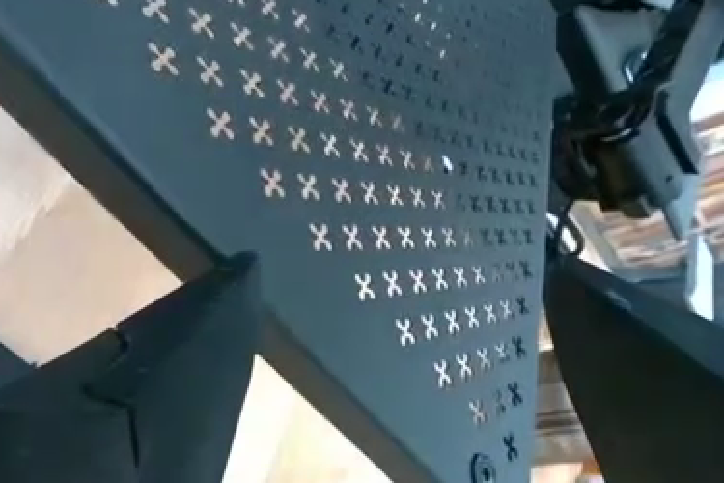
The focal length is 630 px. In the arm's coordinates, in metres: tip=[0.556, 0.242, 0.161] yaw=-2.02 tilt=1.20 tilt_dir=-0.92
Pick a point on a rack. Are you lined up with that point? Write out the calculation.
Rack: pixel (298, 70)
Going straight down, the gripper lands at: (318, 312)
Error right in the picture: about -0.011 m
Error up in the picture: about 0.053 m
Picture right, in the arm's axes = (cos(yaw), sin(yaw)) = (cos(-2.02), sin(-2.02)) = (-0.434, -0.901)
Picture up, in the arm's axes = (-sin(yaw), cos(yaw)) = (0.901, -0.434)
Move = error right * picture right + error up * picture up = -0.011 * (-0.434, -0.901) + 0.053 * (0.901, -0.434) = (0.053, -0.013) m
Target = tip + move = (0.556, 0.242) + (0.053, -0.013) = (0.609, 0.229) m
Distance to move = sqrt(0.053^2 + (-0.013)^2) = 0.055 m
Lined up (within 0.02 m)? 0.055 >= 0.02, so no
